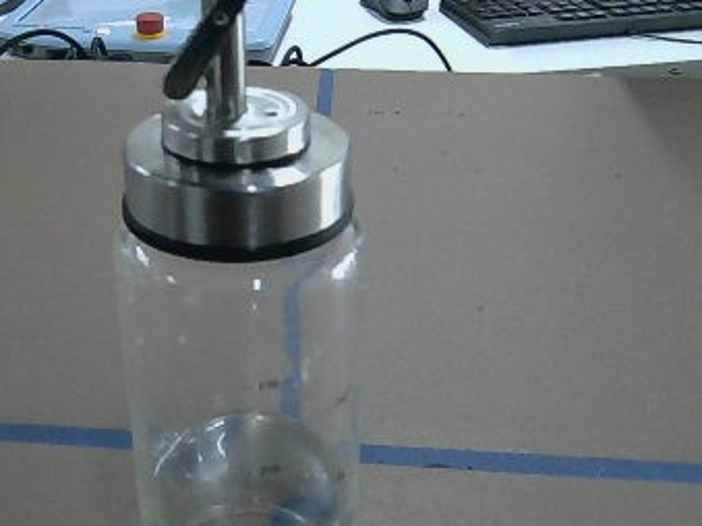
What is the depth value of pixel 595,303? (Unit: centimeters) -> Depth: 46.2 centimeters.
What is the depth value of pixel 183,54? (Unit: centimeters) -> Depth: 19.6 centimeters.
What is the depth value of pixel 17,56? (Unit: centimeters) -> Depth: 97.0 centimeters.
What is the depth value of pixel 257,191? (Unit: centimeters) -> Depth: 19.3 centimeters.
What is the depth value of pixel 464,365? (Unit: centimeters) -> Depth: 41.6 centimeters.
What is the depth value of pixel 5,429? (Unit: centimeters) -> Depth: 36.2 centimeters.
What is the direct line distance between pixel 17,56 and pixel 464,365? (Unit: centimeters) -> About 72.8 centimeters, straight-line.
